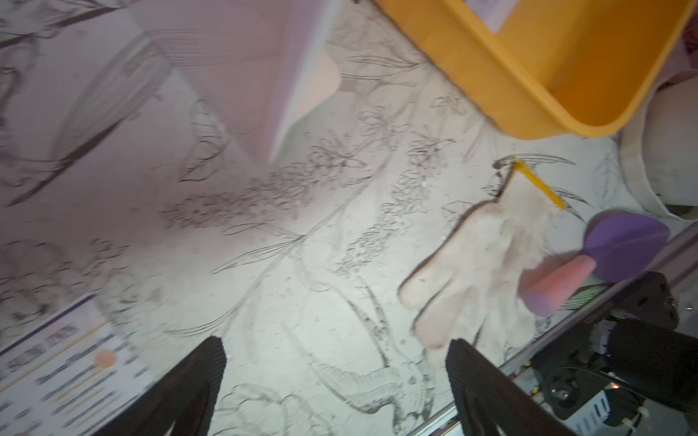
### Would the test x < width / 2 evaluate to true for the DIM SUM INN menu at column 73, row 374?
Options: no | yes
yes

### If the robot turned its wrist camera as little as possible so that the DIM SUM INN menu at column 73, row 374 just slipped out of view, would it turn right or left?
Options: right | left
right

